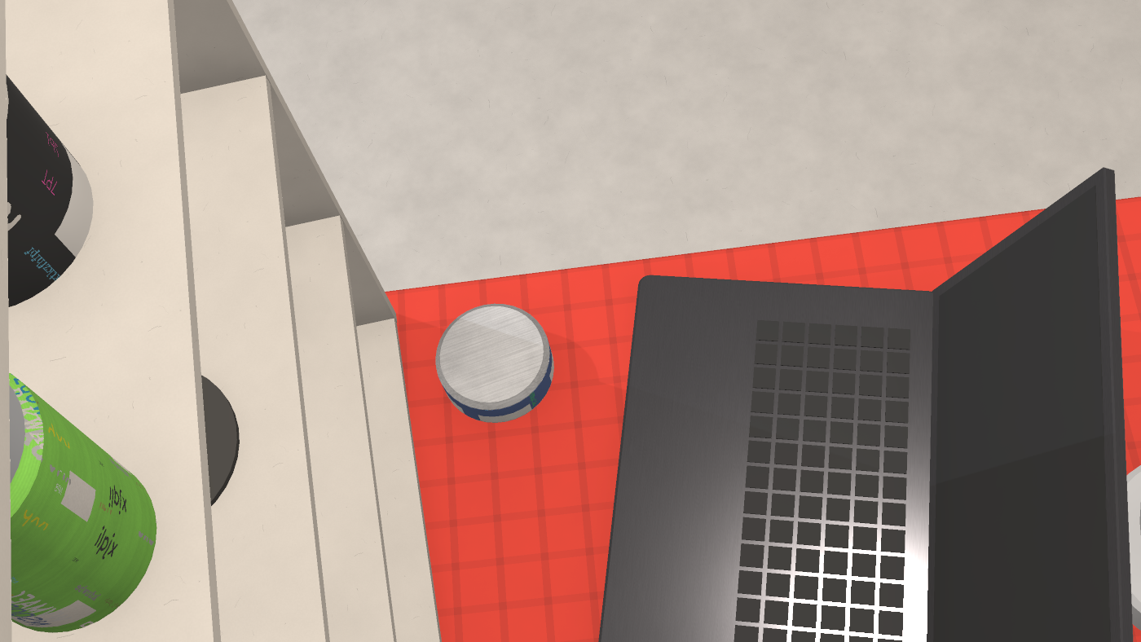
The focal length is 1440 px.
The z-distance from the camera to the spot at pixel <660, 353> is 1065 mm.
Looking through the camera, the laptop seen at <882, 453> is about 1014 mm away.
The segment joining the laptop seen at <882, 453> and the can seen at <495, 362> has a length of 284 mm.
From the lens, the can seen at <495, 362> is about 1051 mm away.
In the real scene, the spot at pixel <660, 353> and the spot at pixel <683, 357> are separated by 17 mm, point to point.
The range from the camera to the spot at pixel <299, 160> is 893 mm.
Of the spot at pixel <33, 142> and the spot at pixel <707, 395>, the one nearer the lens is the spot at pixel <33, 142>.
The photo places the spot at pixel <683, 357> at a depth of 1062 mm.
